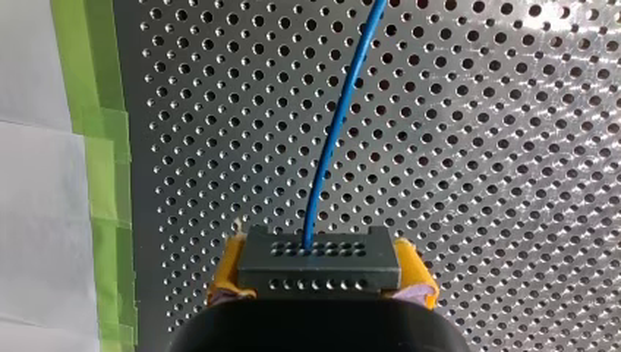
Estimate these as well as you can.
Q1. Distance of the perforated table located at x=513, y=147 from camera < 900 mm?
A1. yes

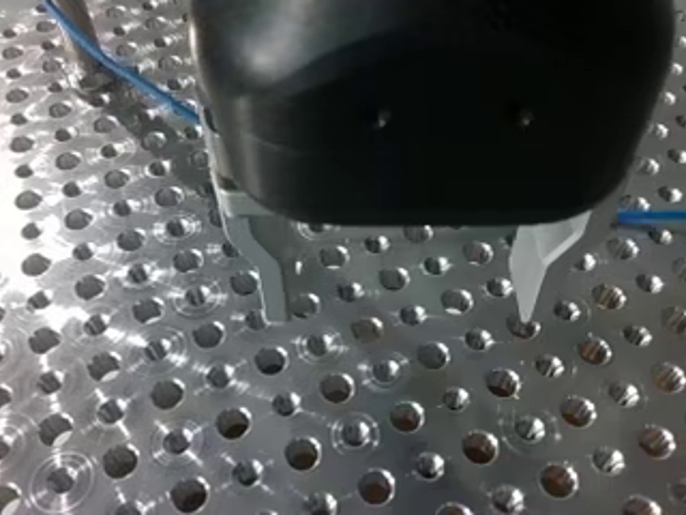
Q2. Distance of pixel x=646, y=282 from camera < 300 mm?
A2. yes

